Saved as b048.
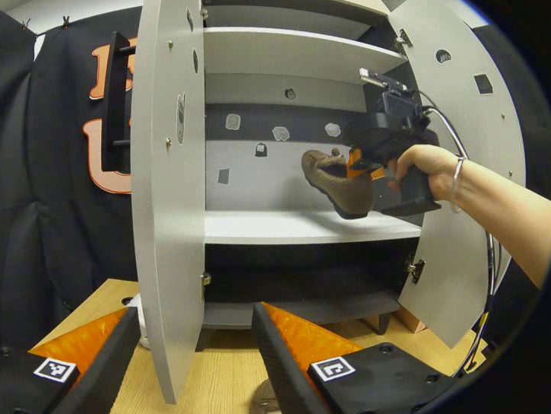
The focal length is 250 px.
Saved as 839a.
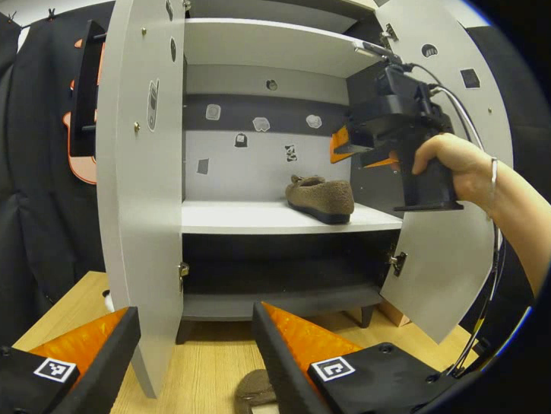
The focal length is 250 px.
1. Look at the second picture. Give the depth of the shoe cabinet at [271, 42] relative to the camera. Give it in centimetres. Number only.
48.0
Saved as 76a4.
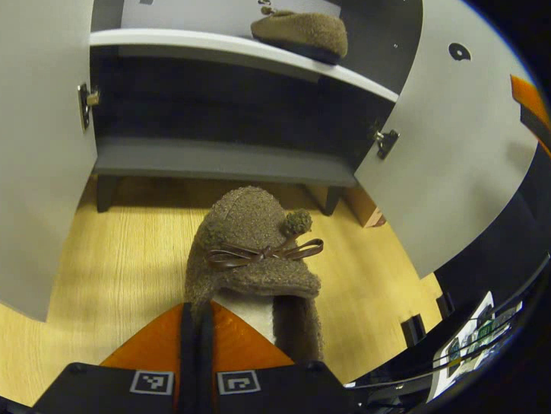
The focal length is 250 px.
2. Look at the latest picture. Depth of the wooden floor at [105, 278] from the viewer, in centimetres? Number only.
27.4
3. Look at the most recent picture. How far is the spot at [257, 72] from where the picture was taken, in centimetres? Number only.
48.9
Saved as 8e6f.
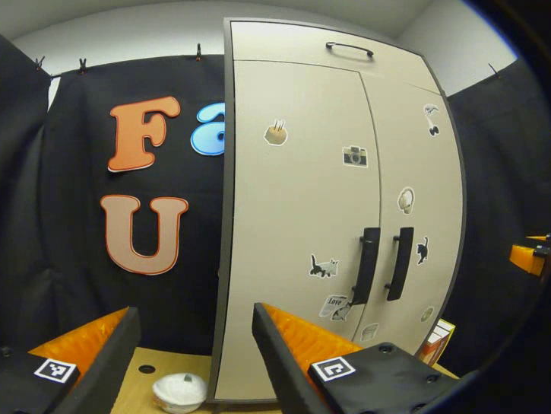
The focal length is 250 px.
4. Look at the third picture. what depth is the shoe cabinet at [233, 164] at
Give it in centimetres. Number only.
38.3
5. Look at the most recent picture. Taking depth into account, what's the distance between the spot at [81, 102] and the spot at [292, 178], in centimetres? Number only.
98.4
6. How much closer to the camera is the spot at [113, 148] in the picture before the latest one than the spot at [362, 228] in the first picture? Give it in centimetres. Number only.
20.3
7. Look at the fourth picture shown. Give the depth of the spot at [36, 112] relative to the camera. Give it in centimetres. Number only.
55.1
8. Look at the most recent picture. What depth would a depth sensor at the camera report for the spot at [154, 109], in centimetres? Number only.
79.1
